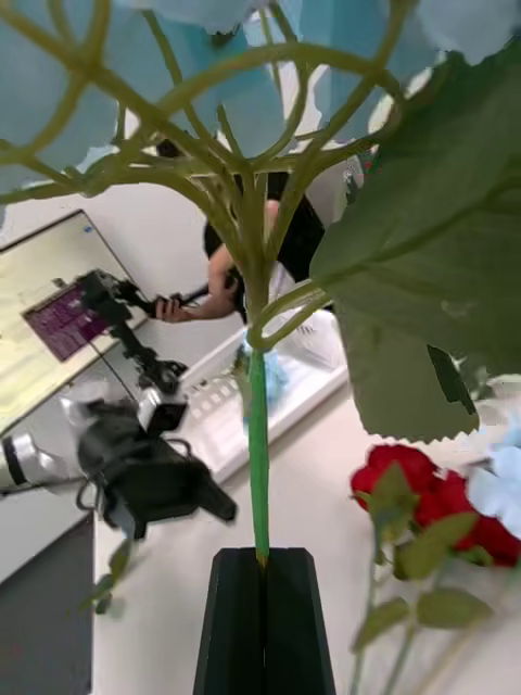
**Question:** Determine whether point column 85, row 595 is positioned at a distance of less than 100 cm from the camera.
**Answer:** Nope.

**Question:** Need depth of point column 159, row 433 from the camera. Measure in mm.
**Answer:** 449 mm.

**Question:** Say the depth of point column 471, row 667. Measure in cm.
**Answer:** 31.8 cm.

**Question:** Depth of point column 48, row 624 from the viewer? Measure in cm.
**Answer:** 191.1 cm.

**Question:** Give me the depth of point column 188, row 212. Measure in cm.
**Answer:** 239.8 cm.

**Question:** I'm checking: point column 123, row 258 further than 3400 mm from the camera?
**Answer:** Nope.

